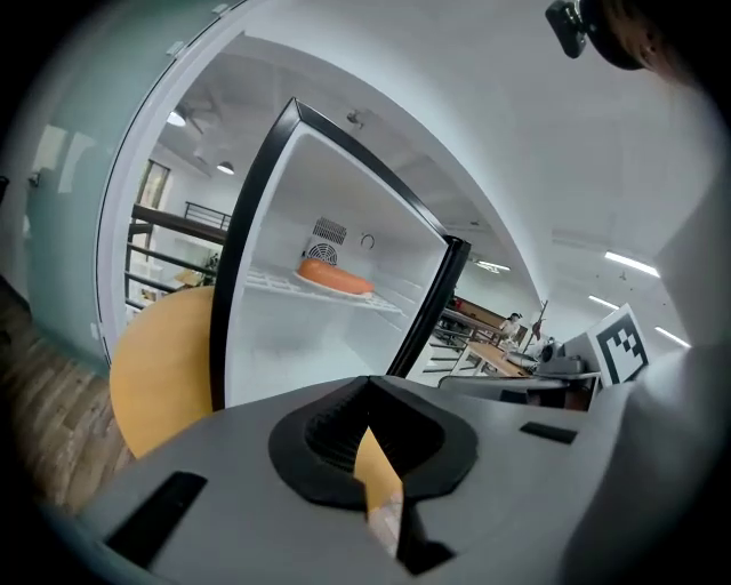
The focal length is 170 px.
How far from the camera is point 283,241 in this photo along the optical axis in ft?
1.183

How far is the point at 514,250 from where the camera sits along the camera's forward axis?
2.042 m

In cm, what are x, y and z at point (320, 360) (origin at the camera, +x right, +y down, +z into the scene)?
(-12.4, 18.9, 43.7)

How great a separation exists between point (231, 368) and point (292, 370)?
0.182 metres

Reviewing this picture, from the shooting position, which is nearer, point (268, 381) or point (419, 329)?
point (268, 381)

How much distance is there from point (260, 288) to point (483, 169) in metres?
1.913

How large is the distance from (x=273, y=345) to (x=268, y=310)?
0.311 ft

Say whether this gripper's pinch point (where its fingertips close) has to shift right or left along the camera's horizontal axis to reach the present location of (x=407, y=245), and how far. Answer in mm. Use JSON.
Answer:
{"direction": "right", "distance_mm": 104}

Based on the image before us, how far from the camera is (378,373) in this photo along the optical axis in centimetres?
45.5

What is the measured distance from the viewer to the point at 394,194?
0.241m

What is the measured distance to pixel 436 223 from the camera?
13.03 inches

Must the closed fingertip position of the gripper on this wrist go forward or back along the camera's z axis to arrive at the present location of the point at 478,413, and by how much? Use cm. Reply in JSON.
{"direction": "back", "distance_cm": 5.3}

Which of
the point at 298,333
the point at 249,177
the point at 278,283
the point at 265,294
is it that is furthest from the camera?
the point at 298,333

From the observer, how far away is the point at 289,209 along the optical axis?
13.42 inches

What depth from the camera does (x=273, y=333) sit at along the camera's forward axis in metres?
0.408

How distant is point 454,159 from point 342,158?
1420 mm

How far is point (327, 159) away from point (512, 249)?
9.557 ft

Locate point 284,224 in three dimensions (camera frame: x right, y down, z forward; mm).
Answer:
(-181, -146, 347)

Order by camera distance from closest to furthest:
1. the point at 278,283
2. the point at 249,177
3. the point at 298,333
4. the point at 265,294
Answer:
1. the point at 249,177
2. the point at 278,283
3. the point at 265,294
4. the point at 298,333

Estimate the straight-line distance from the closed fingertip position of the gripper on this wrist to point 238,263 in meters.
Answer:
0.172

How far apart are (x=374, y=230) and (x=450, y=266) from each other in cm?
23.8

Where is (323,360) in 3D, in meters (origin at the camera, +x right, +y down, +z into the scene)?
(-0.116, 0.190, 0.442)

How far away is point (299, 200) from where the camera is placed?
0.345 metres

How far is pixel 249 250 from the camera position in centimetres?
16.2

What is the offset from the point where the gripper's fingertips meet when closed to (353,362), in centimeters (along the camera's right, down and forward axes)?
(-4.6, 15.8, 37.1)

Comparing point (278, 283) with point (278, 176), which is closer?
point (278, 176)

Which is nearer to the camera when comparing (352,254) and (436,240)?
(436,240)
